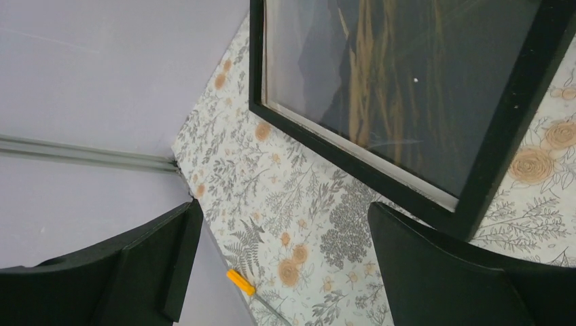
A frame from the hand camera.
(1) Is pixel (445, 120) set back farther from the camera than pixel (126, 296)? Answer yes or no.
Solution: Yes.
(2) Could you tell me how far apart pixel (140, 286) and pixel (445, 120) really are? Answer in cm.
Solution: 27.7cm.
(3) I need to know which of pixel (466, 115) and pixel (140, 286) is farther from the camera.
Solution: Pixel (466, 115).
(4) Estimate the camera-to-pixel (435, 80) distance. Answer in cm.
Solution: 27.4cm.
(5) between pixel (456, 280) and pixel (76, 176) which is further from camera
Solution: Pixel (76, 176).
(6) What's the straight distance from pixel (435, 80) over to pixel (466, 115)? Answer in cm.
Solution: 4.7cm.
